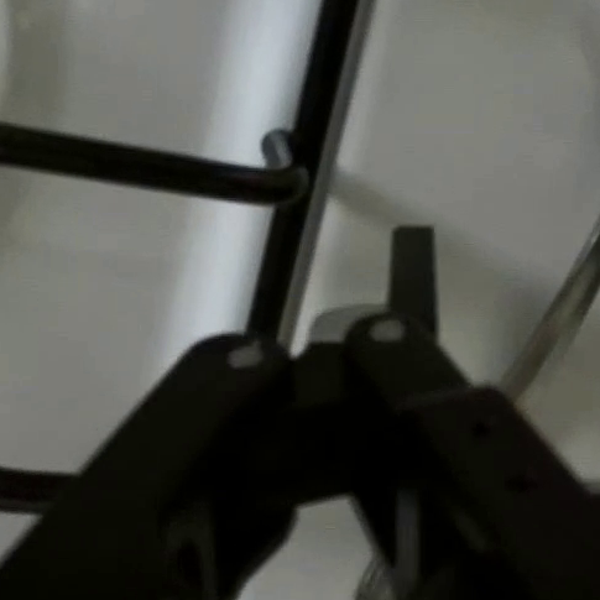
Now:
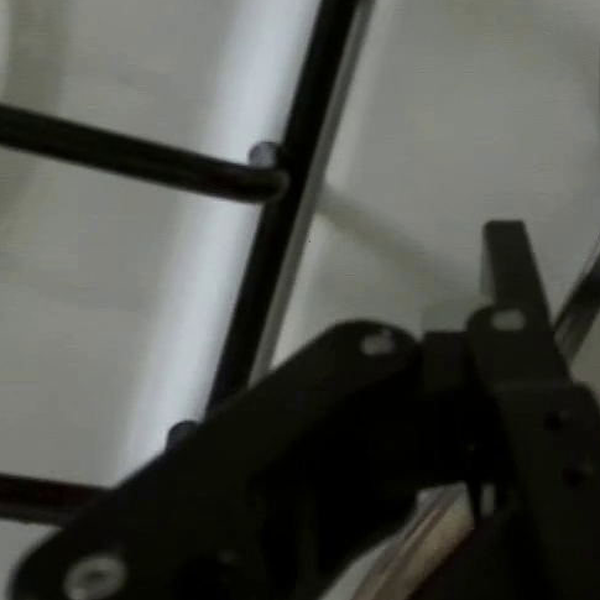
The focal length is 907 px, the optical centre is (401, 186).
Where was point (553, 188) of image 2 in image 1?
[560, 159]
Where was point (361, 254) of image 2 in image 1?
[375, 235]
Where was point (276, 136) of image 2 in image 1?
[287, 123]
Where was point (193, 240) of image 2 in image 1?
[206, 224]
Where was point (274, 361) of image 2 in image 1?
[295, 340]
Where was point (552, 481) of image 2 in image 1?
on the gripper
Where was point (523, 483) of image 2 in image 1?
on the gripper
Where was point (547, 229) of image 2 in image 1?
[554, 198]
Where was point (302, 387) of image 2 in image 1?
on the gripper
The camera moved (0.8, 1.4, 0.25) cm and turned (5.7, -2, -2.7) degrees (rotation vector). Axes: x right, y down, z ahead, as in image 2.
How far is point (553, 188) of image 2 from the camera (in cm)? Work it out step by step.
In image 1: (560, 159)
Lens distortion: small
With the camera's turn undone = (560, 159) rotated by (-5.7, 2, 2.7) degrees = (592, 258)
Parallax in y = 258 − 188 = 70 px
Pixels from centre = 258 − 186 = 72 px
Depth = (focal length × move down − pixels from centre × move ahead) / parallax = (907 × 1.4 − 72 × 0.25) / 70 = (1269.8 − 18) / 70 = 1251.8 / 70 = 17.9 cm
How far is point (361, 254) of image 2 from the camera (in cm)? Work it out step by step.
In image 1: (375, 235)
Lens distortion: small
With the camera's turn undone = (375, 235) rotated by (-5.7, 2, 2.7) degrees = (402, 326)
Parallax in y = 326 − 254 = 72 px
Pixels from centre = 326 − 186 = 140 px
Depth = (focal length × move down − pixels from centre × move ahead) / parallax = (907 × 1.4 − 140 × 0.25) / 72 = (1269.8 − 35) / 72 = 1234.8 / 72 = 17.1 cm
